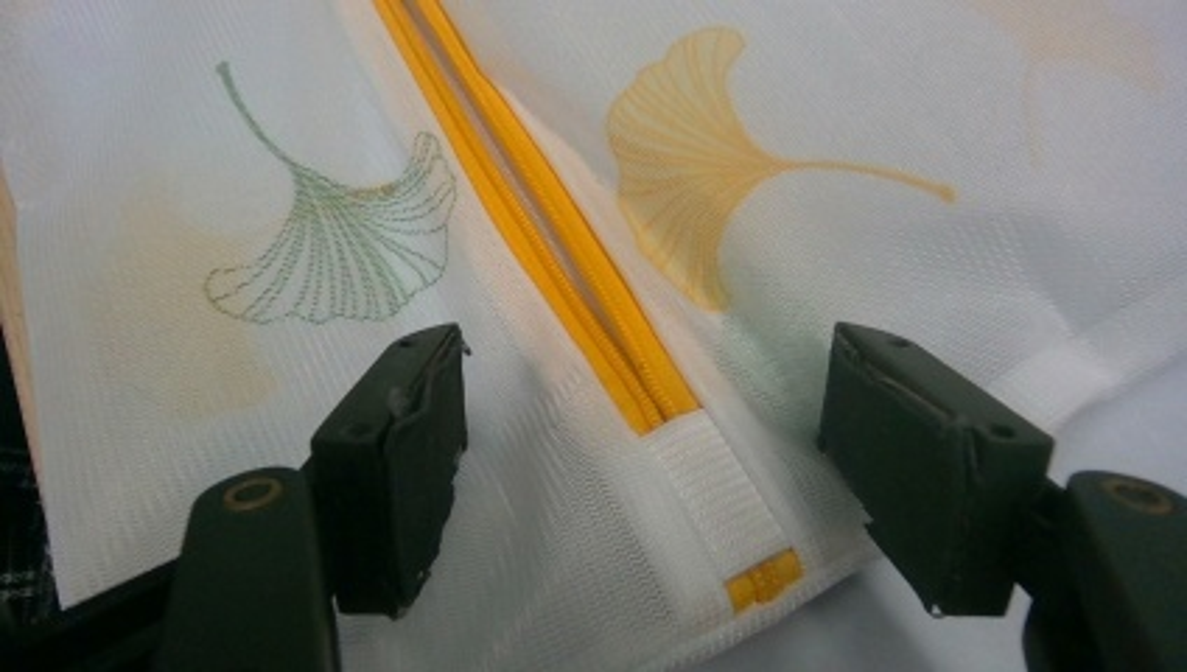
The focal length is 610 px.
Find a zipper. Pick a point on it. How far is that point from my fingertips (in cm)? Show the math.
Where the fingertips would meet: pixel (640, 371), depth: about 11.2 cm
Zipper: pixel (555, 245), depth: about 11.8 cm
Forward = object depth - fingertip depth = 11.8 - 11.2 = 0.6 cm
Right of the fingertips: about -1.6 cm
Down from the fingertips: about -2.4 cm
Straight-line distance = sqrt(forward^2 + right^2 + down^2) = sqrt(0.6^2 + (-1.6)^2 + (-2.4)^2) = 2.9 cm
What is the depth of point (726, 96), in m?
0.135
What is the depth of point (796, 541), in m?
0.084
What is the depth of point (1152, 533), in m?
0.055
